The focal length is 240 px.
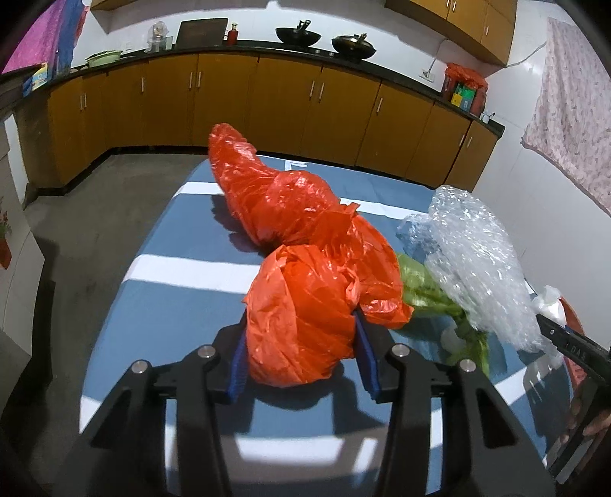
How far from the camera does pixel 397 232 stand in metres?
0.269

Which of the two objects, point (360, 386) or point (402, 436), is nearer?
point (402, 436)

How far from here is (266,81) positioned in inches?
43.63

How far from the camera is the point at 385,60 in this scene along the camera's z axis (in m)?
1.377

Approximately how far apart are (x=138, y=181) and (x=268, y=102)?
0.922 meters

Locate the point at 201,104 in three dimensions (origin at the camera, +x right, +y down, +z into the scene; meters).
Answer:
(-0.646, -0.920, 1.154)

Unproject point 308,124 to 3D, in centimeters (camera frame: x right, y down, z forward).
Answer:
(2.3, -79.8, 132.7)

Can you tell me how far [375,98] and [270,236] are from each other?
1.464 meters

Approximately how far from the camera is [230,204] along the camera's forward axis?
0.630 ft

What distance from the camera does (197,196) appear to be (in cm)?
24.9

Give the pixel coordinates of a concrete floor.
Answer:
(96,214)

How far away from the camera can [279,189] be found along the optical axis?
0.178m

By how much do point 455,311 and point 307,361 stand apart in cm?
11.4

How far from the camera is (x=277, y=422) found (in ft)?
0.359

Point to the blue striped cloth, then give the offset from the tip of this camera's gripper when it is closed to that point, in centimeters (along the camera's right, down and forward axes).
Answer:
(160, 306), offset (-10.5, 0.6, 1.5)

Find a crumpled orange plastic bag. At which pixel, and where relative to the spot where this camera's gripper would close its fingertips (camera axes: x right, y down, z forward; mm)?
(306, 298), offset (1, -16, -38)

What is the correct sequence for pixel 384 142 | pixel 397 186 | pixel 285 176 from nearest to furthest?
pixel 285 176 < pixel 397 186 < pixel 384 142

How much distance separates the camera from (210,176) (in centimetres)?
28.6

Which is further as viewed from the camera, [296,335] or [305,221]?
[305,221]

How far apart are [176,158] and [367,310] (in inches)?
66.05
